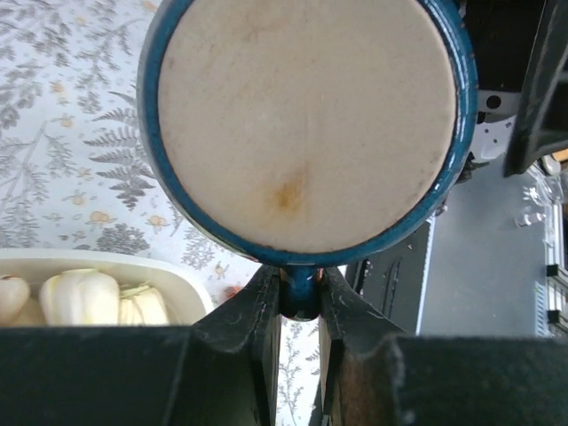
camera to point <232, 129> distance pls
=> 8.5 centimetres
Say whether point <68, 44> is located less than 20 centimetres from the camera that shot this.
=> no
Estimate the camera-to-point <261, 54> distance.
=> 7.9 centimetres
